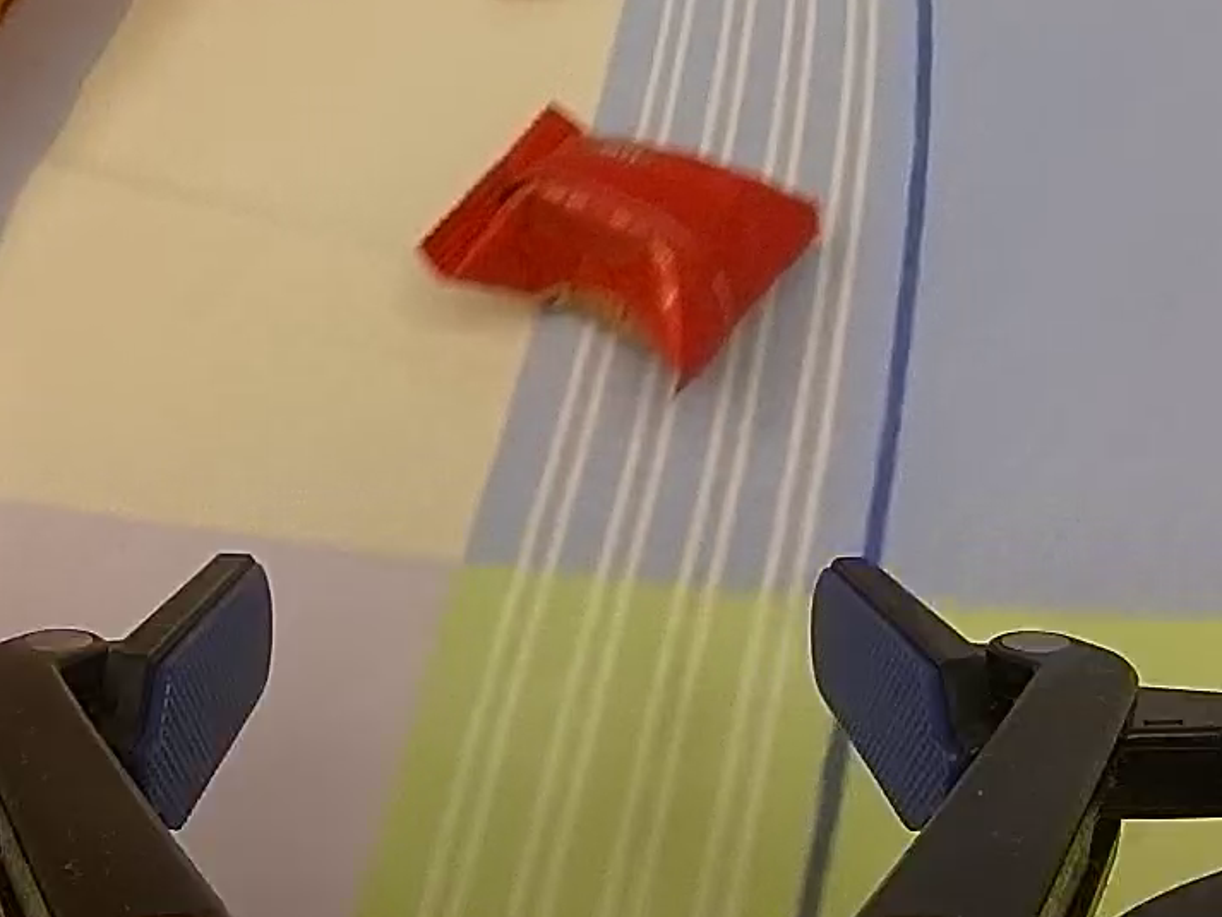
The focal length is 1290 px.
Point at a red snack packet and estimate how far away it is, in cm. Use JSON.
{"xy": [674, 244], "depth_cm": 22.2}
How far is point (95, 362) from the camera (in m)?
0.274
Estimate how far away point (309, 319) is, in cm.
26.8
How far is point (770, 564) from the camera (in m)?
0.214
